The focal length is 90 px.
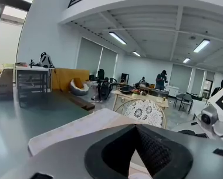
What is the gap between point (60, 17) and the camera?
2.49 metres

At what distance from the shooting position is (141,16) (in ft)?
5.77

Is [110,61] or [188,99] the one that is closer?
[188,99]

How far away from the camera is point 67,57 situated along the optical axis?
348.5 centimetres

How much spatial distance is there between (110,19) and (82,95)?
2.89 metres

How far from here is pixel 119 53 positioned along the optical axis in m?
5.29

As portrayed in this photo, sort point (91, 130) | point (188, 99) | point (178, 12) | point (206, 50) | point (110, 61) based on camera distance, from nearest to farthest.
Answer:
point (91, 130) → point (178, 12) → point (206, 50) → point (188, 99) → point (110, 61)

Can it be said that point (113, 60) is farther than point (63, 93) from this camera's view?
Yes

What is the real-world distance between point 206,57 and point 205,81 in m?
1.97

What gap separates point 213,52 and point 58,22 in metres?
5.97

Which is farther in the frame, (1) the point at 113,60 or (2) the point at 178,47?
(1) the point at 113,60

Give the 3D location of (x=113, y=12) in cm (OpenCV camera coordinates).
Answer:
(-5.0, -204.7, 192.1)

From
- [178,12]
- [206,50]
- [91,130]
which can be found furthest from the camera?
[206,50]

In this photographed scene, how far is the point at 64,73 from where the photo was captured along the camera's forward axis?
3.39 metres

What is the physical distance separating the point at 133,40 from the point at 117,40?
1.07 meters

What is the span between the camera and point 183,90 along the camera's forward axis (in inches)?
164.48

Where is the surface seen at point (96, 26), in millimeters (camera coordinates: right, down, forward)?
(-718, -2439, 3055)

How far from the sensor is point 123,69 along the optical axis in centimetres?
553.6

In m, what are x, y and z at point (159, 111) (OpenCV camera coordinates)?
(0.451, 0.221, 0.753)

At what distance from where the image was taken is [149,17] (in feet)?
5.62

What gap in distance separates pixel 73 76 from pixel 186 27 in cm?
436.2

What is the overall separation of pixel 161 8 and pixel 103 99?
10.639ft

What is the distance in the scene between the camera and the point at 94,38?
13.668ft
